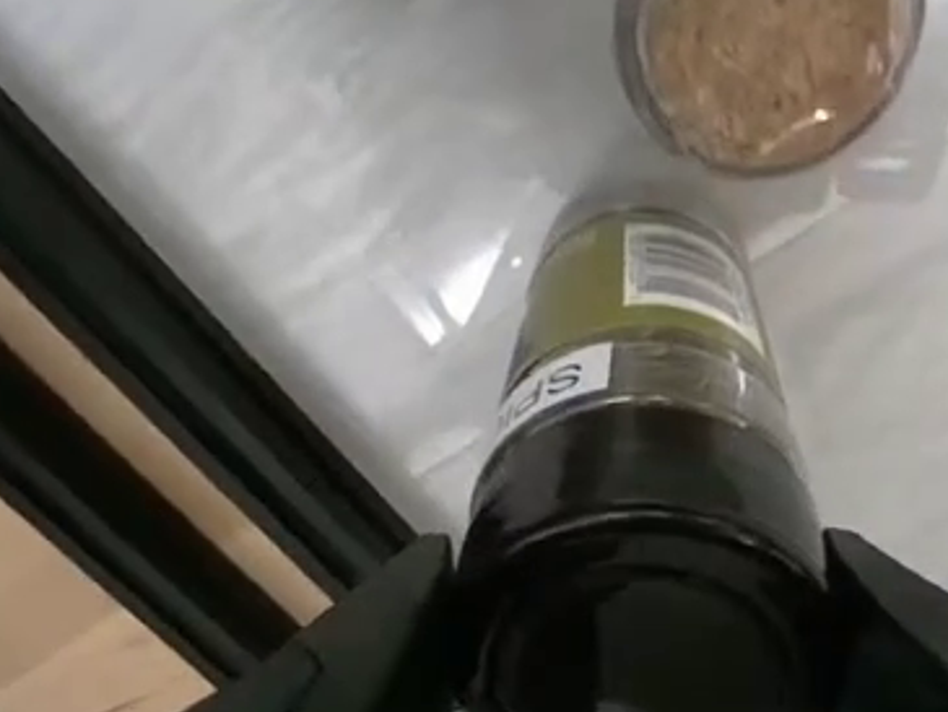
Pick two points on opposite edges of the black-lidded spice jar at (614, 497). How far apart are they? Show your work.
Physical span ~ 3.8 cm
Edge pixels: (474, 493), (811, 505)
Span in pixels = sqrt((811 - 474)**2 + (505 - 493)**2) = 337 px
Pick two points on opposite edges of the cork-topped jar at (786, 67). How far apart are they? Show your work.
Physical span ~ 3.6 cm
Edge pixels: (622, 67), (905, 67)
Span in pixels = 905 - 622 = 283 px
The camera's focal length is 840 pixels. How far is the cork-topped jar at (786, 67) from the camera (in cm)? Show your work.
Depth = focal length * physical span / span in pixels = 840 * 3.6 / 283 = 10.7 cm
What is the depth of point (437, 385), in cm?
20.4
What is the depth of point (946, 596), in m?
0.086
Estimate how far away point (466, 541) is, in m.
0.094
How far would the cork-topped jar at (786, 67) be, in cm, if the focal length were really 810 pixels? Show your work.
Depth = focal length * physical span / span in pixels = 810 * 3.6 / 283 = 10.3 cm
